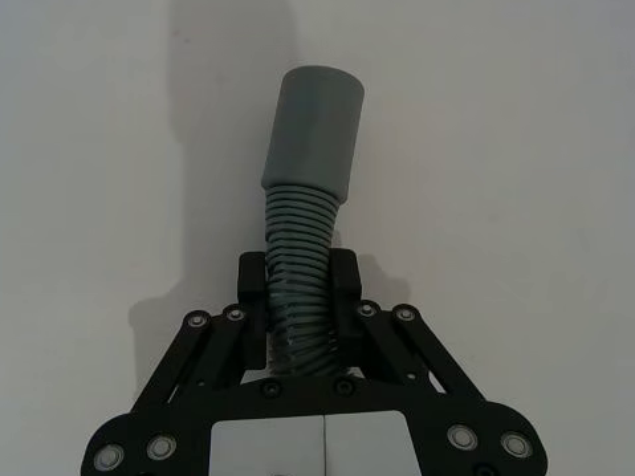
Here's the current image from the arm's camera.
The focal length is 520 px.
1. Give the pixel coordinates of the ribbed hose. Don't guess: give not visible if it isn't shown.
<296, 247>
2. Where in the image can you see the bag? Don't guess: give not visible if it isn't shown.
not visible
